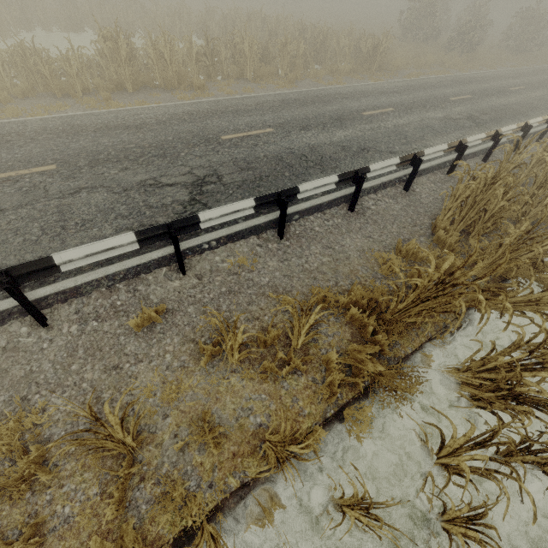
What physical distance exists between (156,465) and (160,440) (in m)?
0.23

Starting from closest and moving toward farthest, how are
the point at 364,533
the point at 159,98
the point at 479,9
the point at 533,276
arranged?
the point at 364,533
the point at 533,276
the point at 159,98
the point at 479,9

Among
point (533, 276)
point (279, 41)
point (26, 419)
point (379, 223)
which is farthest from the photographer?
point (279, 41)

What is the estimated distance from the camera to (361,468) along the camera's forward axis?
3.70m

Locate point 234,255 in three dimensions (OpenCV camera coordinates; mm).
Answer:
(-744, -344, 5117)

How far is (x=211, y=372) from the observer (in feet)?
12.0

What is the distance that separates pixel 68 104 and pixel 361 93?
11.6 m

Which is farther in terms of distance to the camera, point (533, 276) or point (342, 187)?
point (342, 187)

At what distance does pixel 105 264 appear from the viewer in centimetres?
453

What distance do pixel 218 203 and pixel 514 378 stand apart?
5634 mm

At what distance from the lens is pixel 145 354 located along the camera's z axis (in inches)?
147

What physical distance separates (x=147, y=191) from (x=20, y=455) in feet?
15.6

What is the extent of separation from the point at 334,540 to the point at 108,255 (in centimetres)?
469

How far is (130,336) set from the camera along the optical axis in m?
3.89

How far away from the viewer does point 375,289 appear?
164 inches

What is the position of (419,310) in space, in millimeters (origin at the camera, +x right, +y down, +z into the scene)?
(2020, 507, 3814)

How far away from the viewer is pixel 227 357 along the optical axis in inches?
150

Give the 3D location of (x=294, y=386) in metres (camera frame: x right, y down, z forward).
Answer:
(0.27, 1.49, 3.63)

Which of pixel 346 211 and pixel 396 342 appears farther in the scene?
pixel 346 211

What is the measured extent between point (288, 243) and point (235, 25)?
22.8 meters

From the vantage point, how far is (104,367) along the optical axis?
11.7ft

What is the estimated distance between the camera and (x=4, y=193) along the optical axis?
5363 mm

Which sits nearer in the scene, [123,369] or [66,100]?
[123,369]
